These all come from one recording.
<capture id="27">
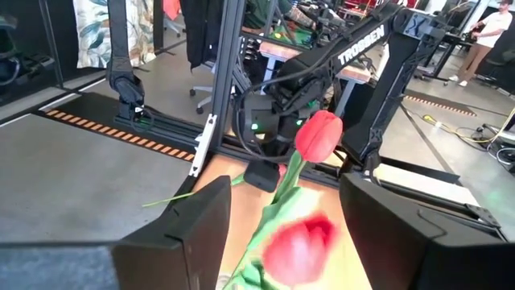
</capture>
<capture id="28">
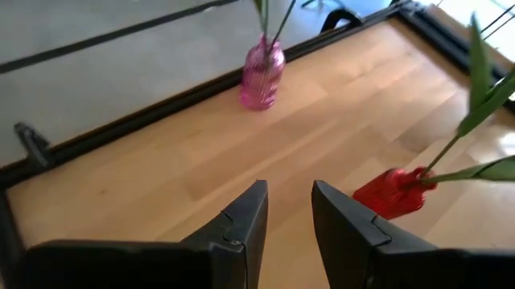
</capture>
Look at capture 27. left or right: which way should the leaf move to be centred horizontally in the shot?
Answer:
right
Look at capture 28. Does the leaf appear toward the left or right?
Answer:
right
